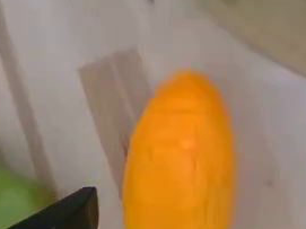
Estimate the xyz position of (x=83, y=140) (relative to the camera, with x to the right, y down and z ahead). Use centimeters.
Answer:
(-4.2, 1.6, 22.5)

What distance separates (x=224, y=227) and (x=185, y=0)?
133mm

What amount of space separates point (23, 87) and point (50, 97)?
19 mm

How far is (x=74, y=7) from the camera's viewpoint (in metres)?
0.235

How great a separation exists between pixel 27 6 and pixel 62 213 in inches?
7.42

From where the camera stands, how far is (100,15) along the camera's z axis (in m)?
0.231

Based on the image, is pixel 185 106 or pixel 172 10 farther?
pixel 172 10

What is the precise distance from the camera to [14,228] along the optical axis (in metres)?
0.078

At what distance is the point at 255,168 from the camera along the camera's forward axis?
20.3cm

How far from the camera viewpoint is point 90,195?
0.327 ft

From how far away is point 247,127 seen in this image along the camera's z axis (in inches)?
8.13

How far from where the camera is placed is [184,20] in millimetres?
220

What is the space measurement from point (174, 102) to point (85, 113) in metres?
0.074

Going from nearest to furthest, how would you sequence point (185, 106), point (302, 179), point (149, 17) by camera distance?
1. point (185, 106)
2. point (302, 179)
3. point (149, 17)

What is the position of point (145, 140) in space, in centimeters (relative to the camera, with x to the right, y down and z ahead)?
(-0.3, 1.2, 17.1)

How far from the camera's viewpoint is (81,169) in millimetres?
223

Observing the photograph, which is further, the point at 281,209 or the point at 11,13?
the point at 11,13
